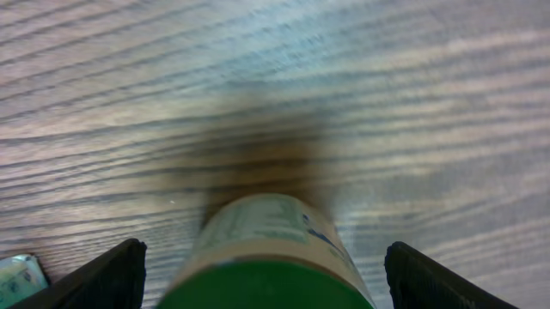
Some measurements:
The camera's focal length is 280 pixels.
Question: Pulling the teal packet at (23, 281) toward the side edge of the photo it's farthest from: right or left?
Answer: Right

Question: A robot must reject the incorrect claim about distance to the camera. Which does it reject: the green cap at (247, 284) is nearer or the teal packet at (23, 281) is nearer?
Answer: The teal packet is nearer

Question: After rotating the image 360 degrees, does the teal packet at (23, 281) appear to the left of the green cap at (247, 284)?
Answer: Yes

Question: In a camera frame with z pointing forward, is the z-offset from the green cap at (247, 284) to the teal packet at (23, 281) negative or positive?
Answer: Positive

